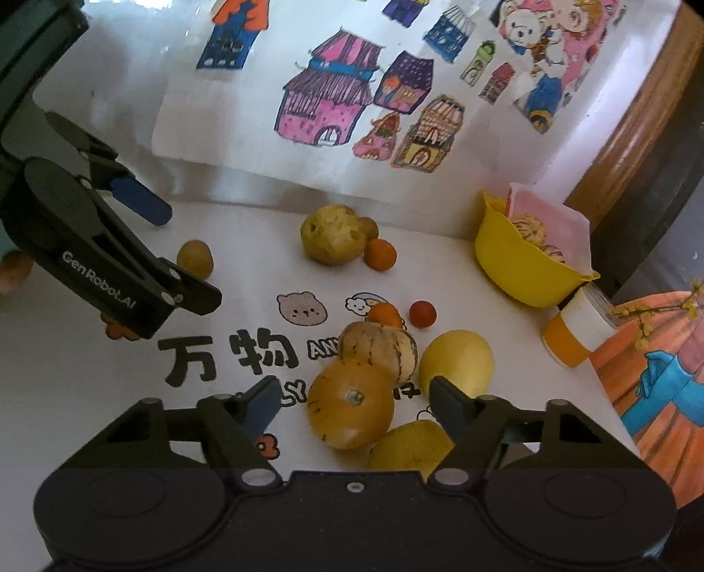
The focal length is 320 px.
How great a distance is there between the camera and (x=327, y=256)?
0.271m

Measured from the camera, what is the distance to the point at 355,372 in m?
0.170

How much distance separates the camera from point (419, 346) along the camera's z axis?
276mm

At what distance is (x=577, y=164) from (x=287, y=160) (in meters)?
0.514

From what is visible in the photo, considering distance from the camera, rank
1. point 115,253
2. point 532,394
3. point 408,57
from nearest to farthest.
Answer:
point 115,253
point 408,57
point 532,394

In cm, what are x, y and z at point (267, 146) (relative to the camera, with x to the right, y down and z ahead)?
(-7.6, -13.6, 25.6)

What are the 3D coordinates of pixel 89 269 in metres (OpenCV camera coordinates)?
(-0.090, -0.011, 0.084)

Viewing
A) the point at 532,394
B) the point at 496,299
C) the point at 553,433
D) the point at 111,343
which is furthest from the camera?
the point at 496,299

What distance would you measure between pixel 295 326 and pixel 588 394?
429 millimetres

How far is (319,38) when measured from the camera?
0.199m

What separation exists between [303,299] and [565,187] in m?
0.528

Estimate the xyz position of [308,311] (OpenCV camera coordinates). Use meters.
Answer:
(-0.035, 0.006, 0.243)

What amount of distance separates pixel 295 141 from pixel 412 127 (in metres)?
0.129

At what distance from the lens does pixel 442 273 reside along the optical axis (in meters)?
0.401

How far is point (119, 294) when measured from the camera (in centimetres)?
9.4

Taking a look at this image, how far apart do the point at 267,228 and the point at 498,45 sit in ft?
1.096

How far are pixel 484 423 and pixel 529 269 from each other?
14.80 inches

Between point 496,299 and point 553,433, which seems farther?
point 496,299

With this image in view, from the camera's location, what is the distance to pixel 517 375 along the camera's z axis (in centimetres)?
32.0

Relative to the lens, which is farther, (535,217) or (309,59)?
(535,217)

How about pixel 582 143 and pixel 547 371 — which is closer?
pixel 547 371

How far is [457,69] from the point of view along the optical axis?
270 millimetres

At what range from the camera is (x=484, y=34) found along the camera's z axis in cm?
24.5
